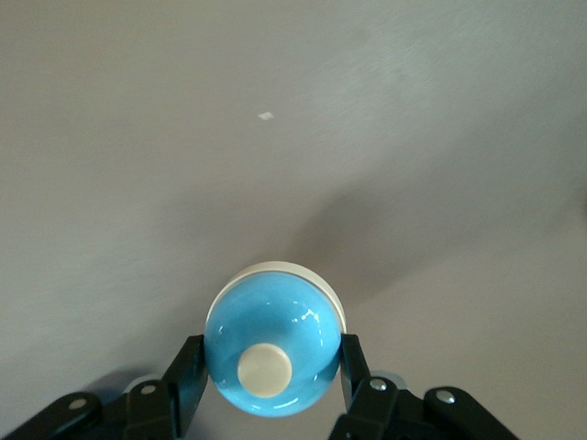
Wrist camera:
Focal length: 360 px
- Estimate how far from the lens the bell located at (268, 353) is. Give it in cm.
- It's 12.3 cm away.
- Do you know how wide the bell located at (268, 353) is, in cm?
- That'd be about 5.3 cm.
